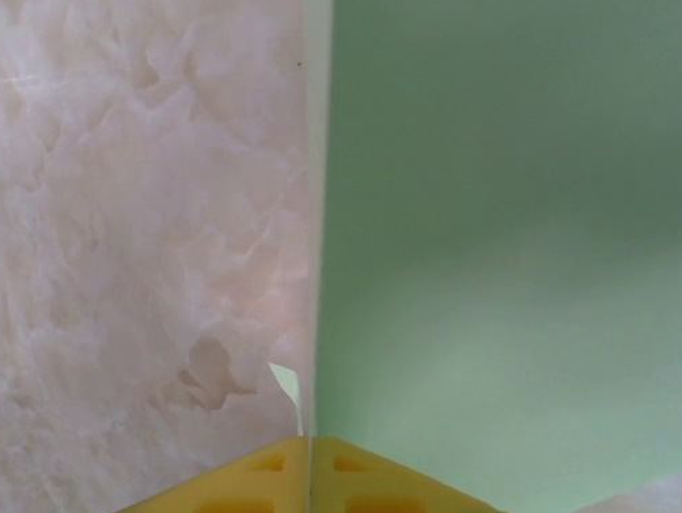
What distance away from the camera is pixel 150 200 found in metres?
0.191

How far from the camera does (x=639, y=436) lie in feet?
0.381

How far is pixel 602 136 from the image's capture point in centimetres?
10.2

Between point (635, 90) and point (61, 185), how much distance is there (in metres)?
0.214

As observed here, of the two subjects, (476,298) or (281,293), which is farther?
(281,293)

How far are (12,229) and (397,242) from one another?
228 mm

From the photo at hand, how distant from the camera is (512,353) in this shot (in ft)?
0.407

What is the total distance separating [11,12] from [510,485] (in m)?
0.241

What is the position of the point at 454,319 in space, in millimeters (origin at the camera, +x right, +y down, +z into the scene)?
(27, 15, 130)

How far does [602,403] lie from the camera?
11.7 centimetres

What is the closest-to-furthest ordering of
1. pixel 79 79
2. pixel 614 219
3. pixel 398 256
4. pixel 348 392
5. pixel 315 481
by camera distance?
1. pixel 315 481
2. pixel 614 219
3. pixel 398 256
4. pixel 348 392
5. pixel 79 79

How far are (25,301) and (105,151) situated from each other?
5.54 inches

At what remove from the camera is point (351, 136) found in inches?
5.21

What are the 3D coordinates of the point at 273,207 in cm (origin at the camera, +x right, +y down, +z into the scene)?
(-2.0, -1.4, 15.7)

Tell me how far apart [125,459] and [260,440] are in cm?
12.0

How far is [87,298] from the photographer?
24.2cm

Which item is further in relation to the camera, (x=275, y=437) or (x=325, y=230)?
(x=275, y=437)

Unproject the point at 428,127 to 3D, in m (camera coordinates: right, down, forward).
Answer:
(0.019, -0.029, 0.120)

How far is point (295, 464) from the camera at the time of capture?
7.8cm

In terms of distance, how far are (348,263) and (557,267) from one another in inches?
2.06

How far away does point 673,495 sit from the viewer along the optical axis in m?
0.118

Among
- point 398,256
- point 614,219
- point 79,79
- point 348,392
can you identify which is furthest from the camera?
point 79,79
